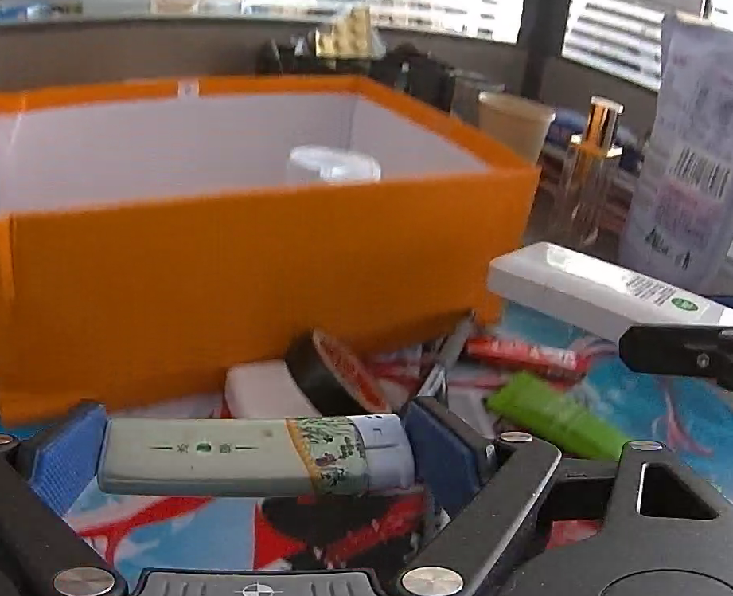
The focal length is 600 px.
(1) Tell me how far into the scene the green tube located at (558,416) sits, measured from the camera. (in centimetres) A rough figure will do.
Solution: 29 centimetres
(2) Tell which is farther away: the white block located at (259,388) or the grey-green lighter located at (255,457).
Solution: The white block
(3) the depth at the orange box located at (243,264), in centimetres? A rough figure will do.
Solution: 24 centimetres
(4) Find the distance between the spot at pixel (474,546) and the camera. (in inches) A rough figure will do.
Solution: 3 inches
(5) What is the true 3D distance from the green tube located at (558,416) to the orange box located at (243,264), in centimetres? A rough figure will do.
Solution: 17 centimetres
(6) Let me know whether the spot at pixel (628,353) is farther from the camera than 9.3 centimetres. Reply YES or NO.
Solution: YES
